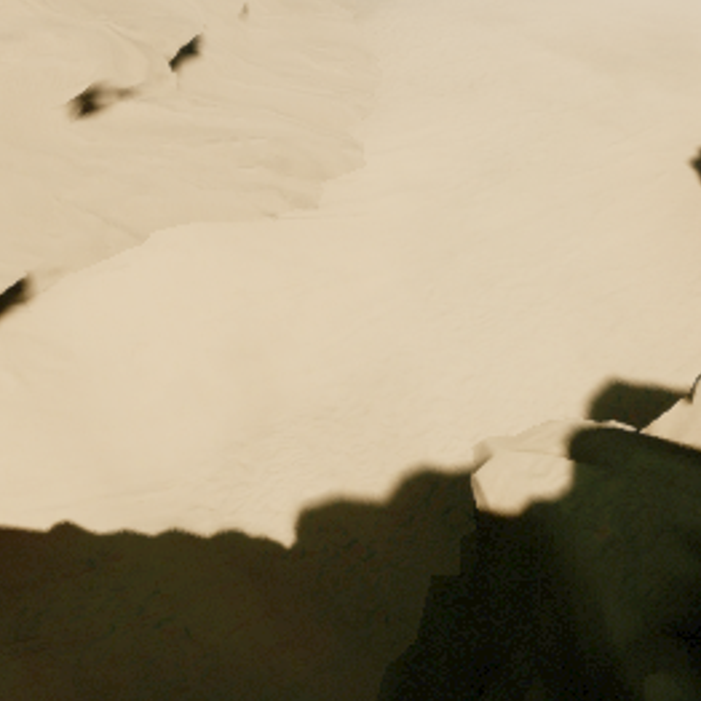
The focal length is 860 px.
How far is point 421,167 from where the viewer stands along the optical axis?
32141 millimetres

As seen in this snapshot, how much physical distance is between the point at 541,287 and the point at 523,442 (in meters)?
18.7

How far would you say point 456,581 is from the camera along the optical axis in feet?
38.8

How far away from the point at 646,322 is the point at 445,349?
6.60 metres

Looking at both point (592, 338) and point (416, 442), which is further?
point (592, 338)

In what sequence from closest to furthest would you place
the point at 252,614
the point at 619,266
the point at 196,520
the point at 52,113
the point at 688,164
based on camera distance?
the point at 252,614 < the point at 196,520 < the point at 52,113 < the point at 619,266 < the point at 688,164

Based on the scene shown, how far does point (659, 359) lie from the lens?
88.2ft

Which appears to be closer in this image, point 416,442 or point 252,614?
point 252,614

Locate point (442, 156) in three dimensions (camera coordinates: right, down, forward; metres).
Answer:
(3.61, -7.68, 32.79)

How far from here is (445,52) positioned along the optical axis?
129ft

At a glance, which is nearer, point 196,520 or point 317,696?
point 317,696

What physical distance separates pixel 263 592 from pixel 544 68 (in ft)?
91.9

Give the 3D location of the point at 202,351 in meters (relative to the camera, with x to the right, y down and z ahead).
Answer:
(-4.24, -0.12, 24.71)

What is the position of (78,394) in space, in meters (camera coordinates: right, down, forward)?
(-7.05, 0.98, 22.61)

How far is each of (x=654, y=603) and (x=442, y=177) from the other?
81.3 ft

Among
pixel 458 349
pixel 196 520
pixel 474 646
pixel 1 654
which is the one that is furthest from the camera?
pixel 458 349

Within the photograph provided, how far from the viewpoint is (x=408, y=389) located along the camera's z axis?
2569cm

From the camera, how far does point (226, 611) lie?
64.8 ft

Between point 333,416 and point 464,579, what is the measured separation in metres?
13.8

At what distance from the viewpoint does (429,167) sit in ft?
106

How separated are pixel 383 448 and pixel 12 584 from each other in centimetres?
982

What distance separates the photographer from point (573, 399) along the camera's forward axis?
25.8 meters

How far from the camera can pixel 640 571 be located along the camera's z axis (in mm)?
8928
